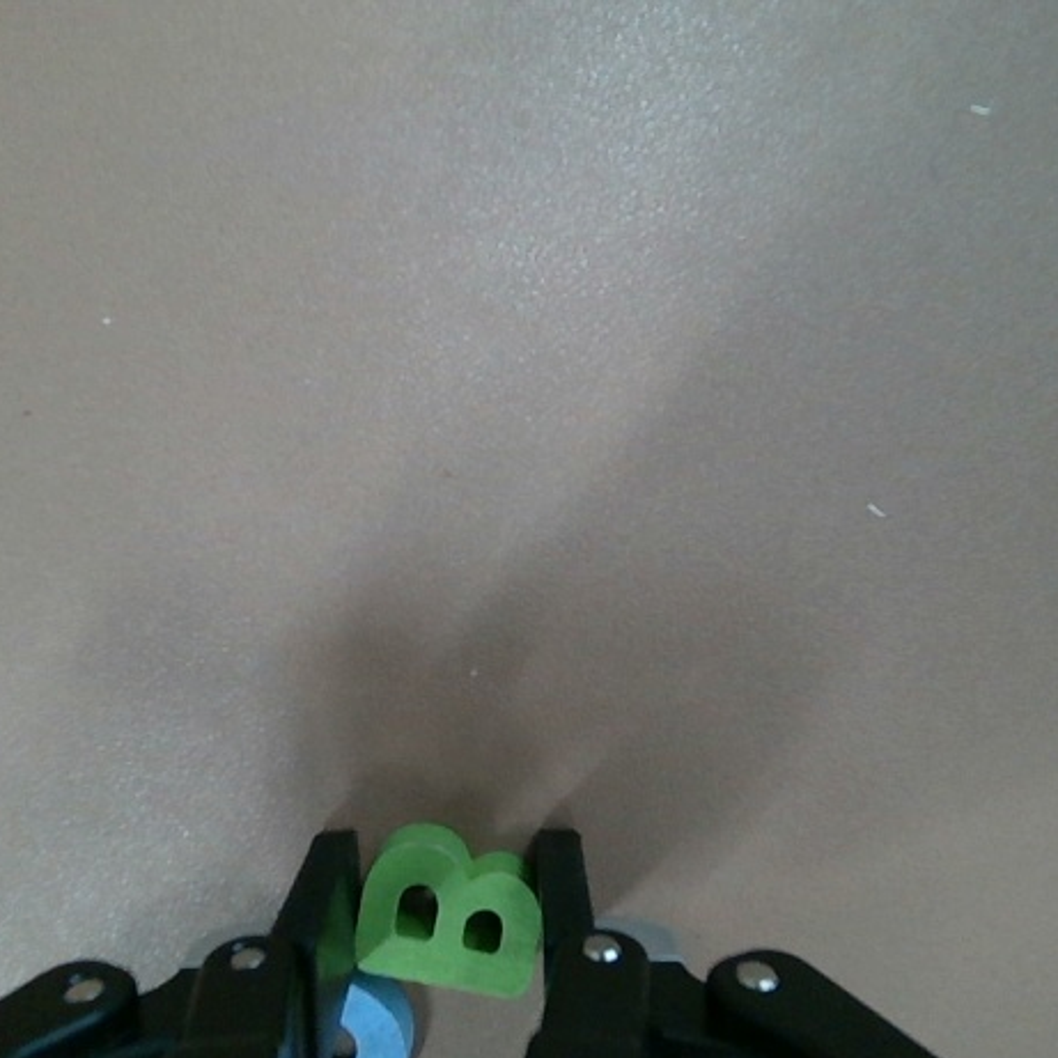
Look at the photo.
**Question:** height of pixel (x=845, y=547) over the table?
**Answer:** around 0 mm

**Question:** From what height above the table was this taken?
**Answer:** around 150 mm

